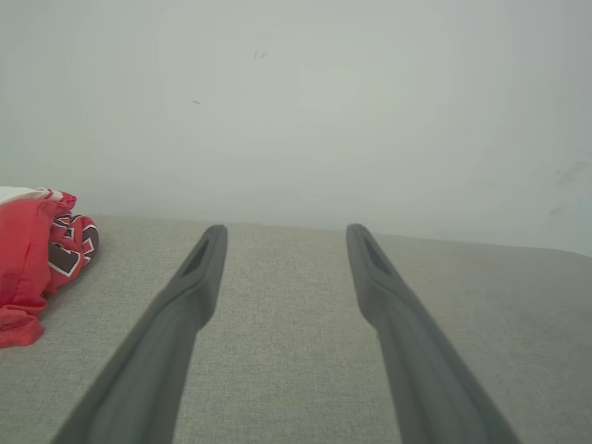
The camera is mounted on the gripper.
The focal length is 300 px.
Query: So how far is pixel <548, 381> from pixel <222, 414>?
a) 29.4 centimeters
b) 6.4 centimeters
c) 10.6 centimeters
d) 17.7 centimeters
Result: a
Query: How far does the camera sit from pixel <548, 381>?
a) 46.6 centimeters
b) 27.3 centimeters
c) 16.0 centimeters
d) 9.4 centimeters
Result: b
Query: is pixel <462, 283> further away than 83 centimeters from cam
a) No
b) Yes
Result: a
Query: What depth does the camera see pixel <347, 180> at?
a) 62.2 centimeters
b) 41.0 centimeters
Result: a
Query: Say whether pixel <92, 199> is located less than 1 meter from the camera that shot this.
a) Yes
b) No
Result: a
